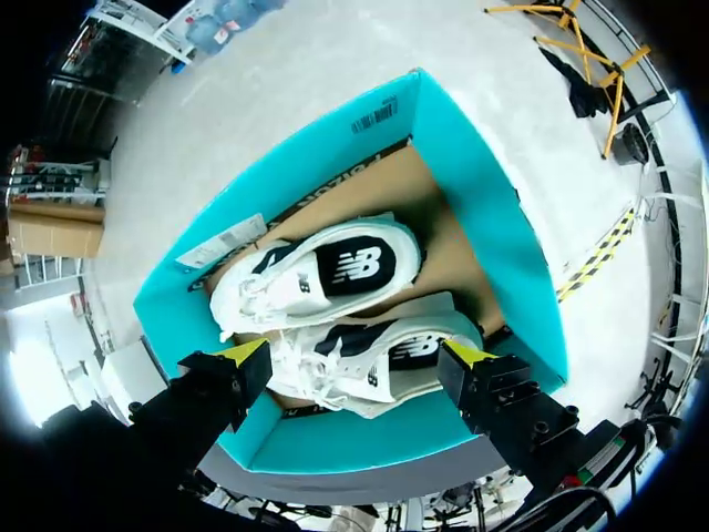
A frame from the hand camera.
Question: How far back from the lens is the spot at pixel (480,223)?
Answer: 7.8 in.

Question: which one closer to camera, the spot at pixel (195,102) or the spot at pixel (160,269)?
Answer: The spot at pixel (160,269).

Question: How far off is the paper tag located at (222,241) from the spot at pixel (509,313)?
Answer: 13.5 in.

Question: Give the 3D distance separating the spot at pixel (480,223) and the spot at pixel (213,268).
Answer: 13.8 in.

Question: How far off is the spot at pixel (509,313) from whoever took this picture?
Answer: 9.2 in.

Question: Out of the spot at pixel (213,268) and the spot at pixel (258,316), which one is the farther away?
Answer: The spot at pixel (213,268).

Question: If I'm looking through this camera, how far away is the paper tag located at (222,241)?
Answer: 9.0 in.

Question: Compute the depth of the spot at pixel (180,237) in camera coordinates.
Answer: 6.6 in.

